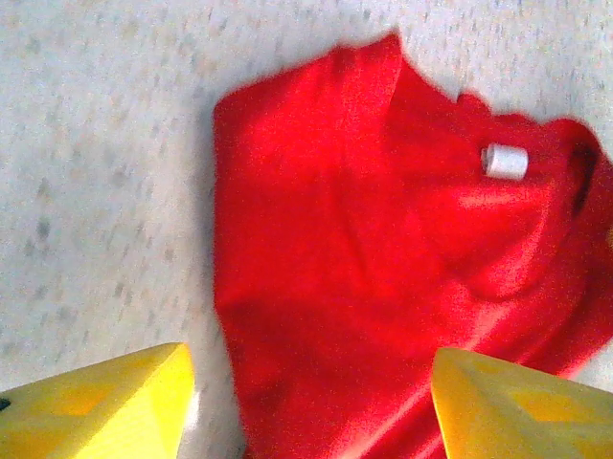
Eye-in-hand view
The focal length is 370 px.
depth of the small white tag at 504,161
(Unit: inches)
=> 6.9 inches
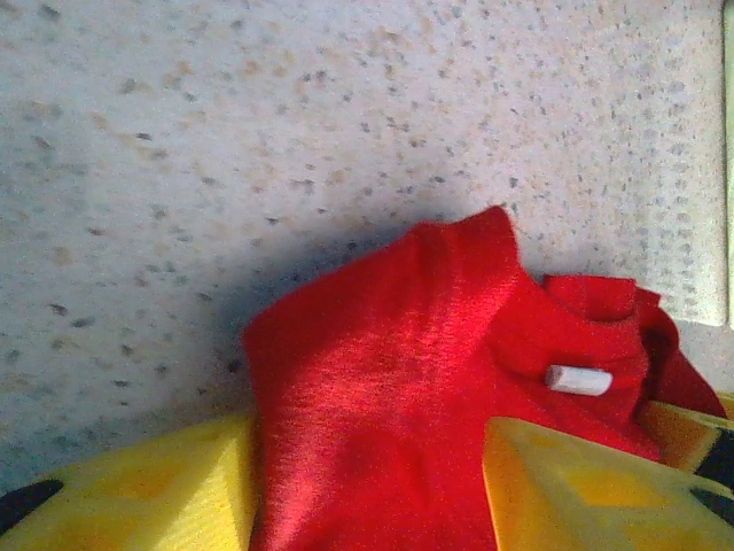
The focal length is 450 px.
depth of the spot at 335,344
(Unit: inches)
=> 3.5 inches
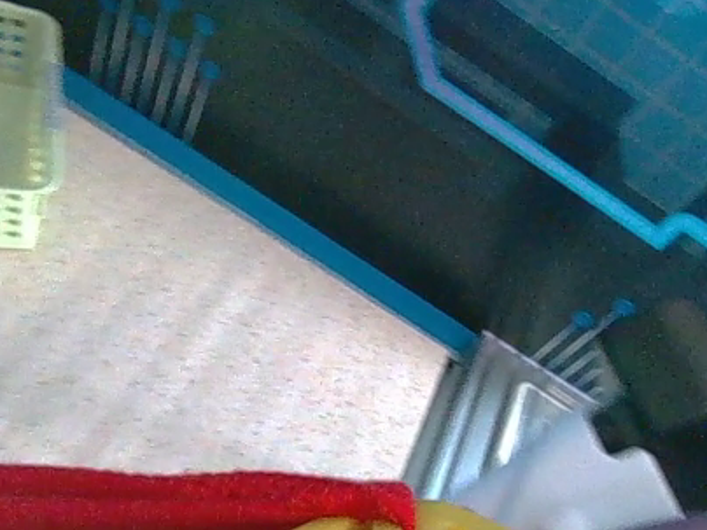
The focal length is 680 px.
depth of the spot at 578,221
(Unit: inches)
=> 23.4 inches
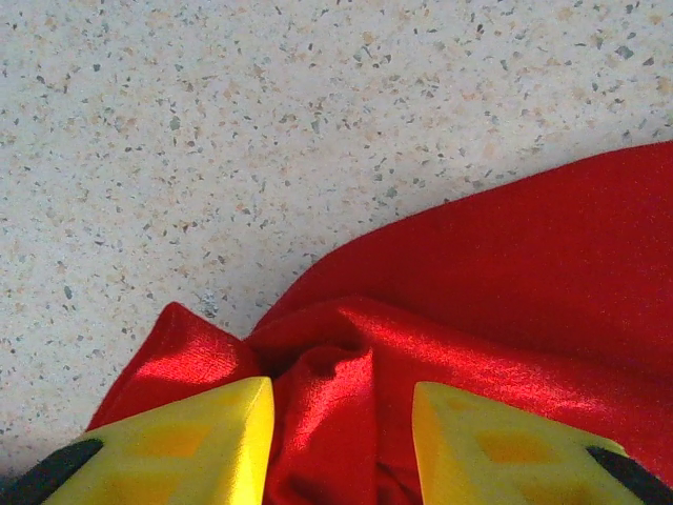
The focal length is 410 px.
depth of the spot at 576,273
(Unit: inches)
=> 4.7 inches
